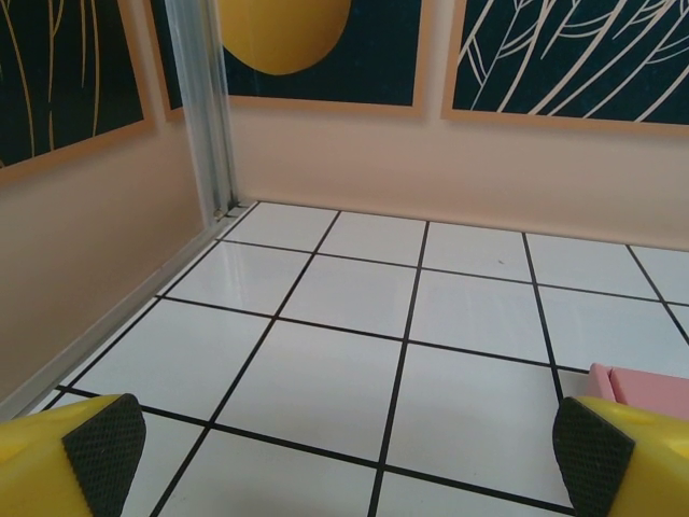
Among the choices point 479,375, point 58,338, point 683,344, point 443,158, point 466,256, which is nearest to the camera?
point 479,375

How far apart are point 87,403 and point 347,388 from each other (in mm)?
197

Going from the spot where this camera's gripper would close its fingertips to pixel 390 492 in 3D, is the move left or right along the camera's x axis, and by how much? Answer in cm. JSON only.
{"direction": "right", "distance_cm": 2.2}

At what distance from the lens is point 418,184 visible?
49.2cm

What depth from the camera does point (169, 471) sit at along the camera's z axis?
218 millimetres

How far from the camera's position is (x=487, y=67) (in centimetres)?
41.7

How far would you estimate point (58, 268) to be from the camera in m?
0.33

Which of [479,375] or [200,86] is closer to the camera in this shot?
[479,375]

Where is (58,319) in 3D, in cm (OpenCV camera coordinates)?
(-22.2, 4.6, 33.0)

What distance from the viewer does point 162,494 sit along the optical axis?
0.21 m

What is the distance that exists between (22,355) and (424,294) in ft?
0.99

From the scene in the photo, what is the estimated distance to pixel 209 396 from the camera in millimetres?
259

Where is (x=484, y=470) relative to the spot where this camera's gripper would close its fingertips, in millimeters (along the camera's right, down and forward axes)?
(73, 75, 126)

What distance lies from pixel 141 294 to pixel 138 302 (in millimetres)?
12

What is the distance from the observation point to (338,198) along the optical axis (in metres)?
0.53

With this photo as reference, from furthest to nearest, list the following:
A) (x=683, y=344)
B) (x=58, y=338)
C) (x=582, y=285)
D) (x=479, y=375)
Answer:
(x=582, y=285), (x=58, y=338), (x=683, y=344), (x=479, y=375)

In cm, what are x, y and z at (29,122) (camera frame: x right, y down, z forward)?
(-22.7, -10.0, 30.5)

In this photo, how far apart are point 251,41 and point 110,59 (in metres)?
0.15

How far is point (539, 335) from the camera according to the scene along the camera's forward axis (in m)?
0.31

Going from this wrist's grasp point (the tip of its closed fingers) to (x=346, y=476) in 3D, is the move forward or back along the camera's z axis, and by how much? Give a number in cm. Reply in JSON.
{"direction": "forward", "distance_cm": 12.3}

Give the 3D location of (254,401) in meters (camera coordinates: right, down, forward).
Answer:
(-0.053, 0.085, 0.257)

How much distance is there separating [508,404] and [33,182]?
0.36 metres

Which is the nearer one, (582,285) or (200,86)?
(582,285)

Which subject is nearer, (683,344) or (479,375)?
(479,375)

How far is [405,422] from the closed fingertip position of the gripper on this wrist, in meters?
0.17

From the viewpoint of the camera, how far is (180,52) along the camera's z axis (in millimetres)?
447

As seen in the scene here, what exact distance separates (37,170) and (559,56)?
1.497ft
